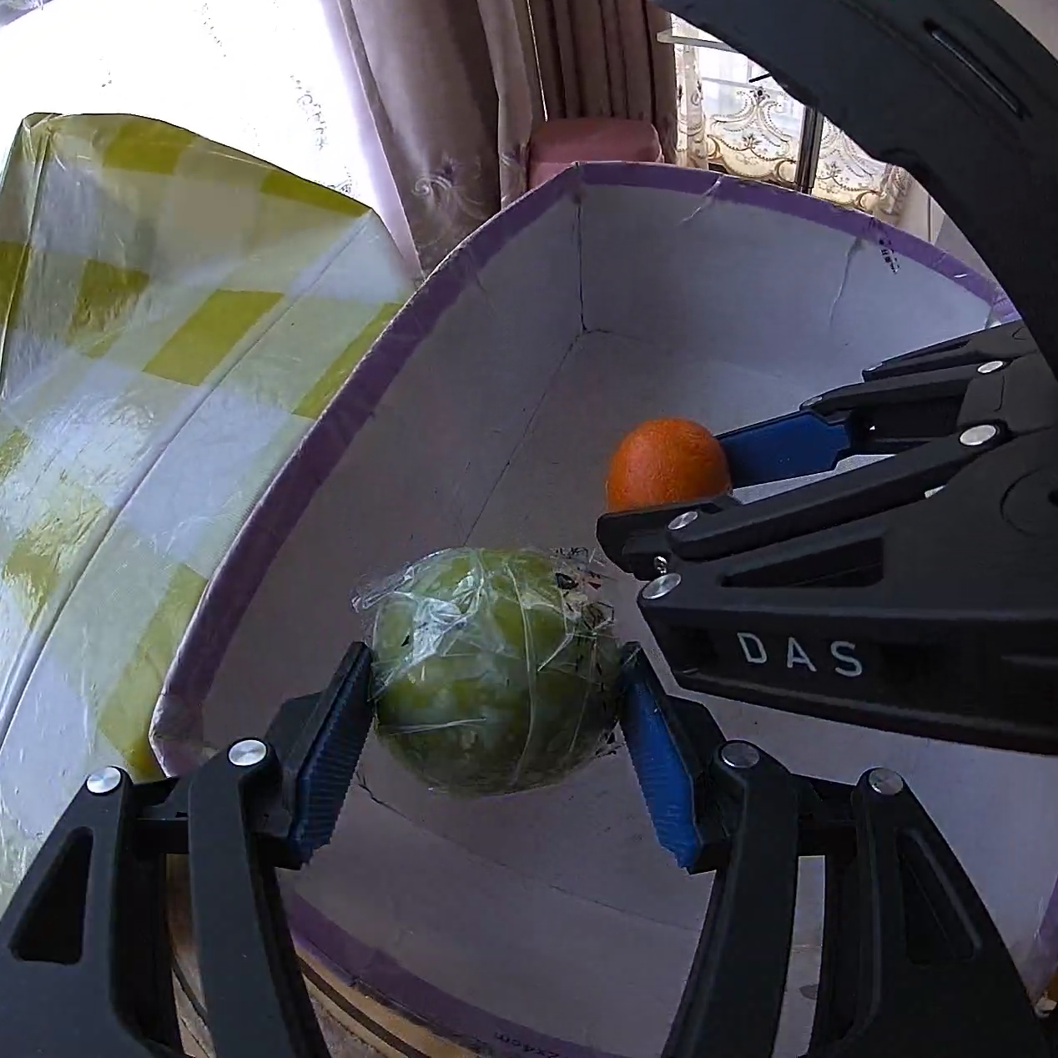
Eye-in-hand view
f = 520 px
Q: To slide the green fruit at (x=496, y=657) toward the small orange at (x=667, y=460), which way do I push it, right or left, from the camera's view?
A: right
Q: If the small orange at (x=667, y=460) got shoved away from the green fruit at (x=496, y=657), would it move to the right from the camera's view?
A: yes
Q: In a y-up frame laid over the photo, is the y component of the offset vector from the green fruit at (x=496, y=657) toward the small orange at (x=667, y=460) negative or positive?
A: positive
